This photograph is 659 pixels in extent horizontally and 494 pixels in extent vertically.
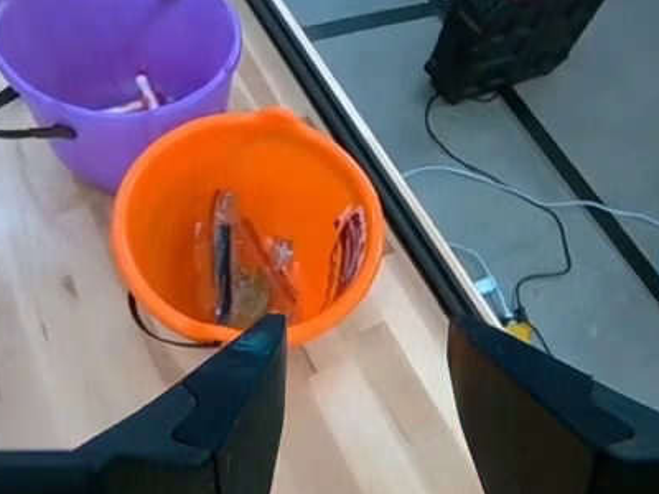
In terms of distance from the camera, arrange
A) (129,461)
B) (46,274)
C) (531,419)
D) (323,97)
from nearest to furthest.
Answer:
(129,461), (531,419), (46,274), (323,97)

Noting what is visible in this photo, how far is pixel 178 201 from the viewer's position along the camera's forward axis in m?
0.382

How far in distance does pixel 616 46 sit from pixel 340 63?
114.8cm

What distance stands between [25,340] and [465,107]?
1.626 metres

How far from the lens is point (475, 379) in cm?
9.2

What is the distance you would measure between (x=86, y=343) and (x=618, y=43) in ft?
7.614

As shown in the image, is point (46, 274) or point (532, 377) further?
point (46, 274)

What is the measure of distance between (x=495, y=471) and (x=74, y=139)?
1.233 feet

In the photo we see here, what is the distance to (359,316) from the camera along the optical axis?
0.460m

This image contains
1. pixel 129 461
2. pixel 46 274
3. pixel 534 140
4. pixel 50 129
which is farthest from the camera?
pixel 534 140

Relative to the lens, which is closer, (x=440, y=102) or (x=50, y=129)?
(x=50, y=129)

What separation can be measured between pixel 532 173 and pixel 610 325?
0.518 meters

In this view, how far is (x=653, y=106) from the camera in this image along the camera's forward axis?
1958 millimetres

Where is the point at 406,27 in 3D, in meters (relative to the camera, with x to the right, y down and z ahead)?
(0.275, -0.787, 1.918)

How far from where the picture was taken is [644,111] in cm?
193.9

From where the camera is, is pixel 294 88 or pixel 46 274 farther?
pixel 294 88

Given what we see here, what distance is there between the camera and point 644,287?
5.147 feet

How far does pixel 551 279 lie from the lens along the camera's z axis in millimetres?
1524

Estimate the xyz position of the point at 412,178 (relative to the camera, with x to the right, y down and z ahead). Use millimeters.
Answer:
(249, -205, 1608)

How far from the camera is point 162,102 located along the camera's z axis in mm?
519

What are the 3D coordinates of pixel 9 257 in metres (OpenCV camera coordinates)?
(-0.259, 0.009, 0.432)

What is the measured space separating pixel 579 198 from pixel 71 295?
1617 mm

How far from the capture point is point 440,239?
49.5cm
